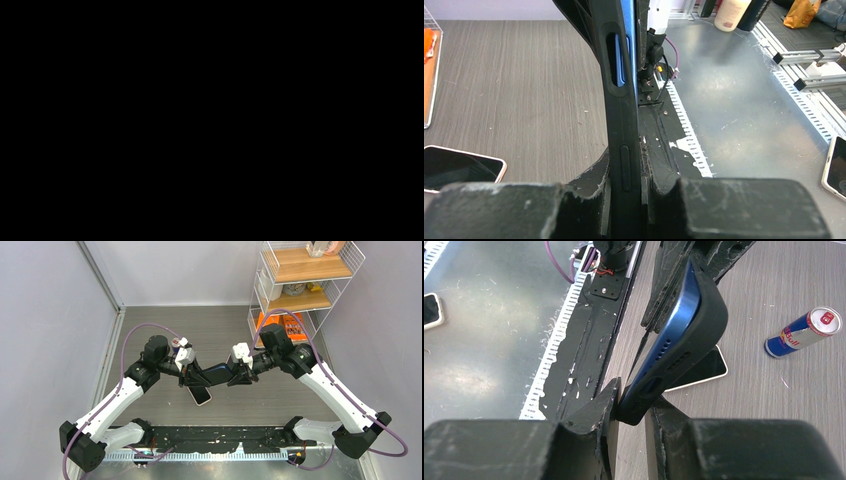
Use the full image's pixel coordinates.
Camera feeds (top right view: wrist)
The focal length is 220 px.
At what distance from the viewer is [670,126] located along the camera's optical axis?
0.495m

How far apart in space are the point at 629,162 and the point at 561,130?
402 millimetres

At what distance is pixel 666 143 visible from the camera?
1.539ft

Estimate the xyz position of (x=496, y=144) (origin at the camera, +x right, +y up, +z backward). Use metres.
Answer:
(-0.271, -0.048, -0.417)

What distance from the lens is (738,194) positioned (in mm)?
34

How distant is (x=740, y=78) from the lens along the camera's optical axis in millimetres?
620

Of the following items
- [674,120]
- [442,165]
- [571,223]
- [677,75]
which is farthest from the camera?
[677,75]

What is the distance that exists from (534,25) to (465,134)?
1.222ft

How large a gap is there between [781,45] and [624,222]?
0.895 meters

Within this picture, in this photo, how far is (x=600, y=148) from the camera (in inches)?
17.46

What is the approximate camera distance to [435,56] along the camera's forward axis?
0.501m

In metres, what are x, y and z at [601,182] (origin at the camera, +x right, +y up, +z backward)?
(-0.013, -0.023, -0.080)

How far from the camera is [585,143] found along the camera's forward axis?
44.4cm

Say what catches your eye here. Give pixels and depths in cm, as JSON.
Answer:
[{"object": "case", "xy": [621, 99], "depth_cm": 8.0}, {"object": "blue phone", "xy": [632, 49], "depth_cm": 8.2}]

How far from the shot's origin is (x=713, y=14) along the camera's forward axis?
0.780 metres

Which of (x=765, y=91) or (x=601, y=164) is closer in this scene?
(x=601, y=164)

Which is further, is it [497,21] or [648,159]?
[497,21]

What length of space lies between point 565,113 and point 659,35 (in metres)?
0.262
